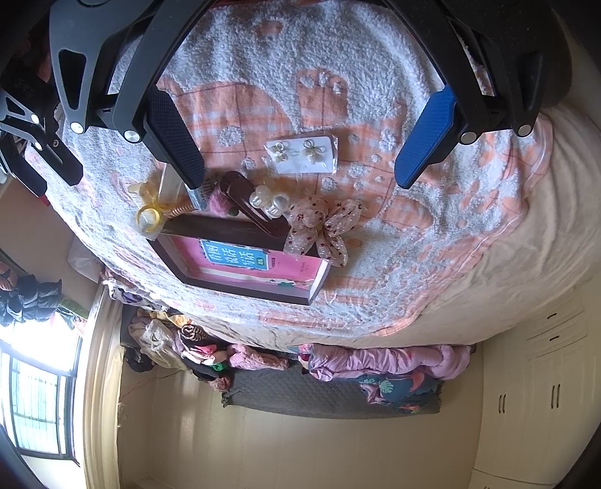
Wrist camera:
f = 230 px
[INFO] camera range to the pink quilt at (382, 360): 125.0 cm
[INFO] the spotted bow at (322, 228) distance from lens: 28.5 cm
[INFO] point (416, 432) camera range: 161.5 cm
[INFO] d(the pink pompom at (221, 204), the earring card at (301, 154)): 10.7 cm
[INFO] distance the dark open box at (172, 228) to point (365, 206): 26.8 cm
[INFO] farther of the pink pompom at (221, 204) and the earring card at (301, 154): the pink pompom
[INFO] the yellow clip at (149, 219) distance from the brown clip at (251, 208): 15.7 cm
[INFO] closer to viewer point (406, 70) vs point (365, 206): point (406, 70)
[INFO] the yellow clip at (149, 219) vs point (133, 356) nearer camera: the yellow clip at (149, 219)
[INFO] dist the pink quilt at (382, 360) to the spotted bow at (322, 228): 128.7 cm
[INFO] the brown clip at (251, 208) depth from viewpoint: 26.4 cm
